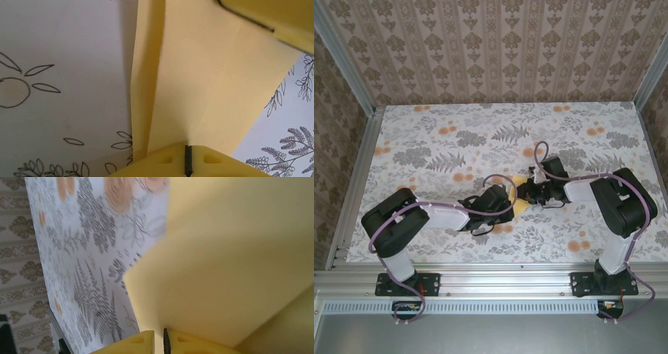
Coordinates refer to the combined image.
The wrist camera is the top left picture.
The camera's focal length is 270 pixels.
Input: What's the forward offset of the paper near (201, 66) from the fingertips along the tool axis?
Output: 1.5 cm more.
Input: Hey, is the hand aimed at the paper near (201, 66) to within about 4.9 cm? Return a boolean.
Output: true
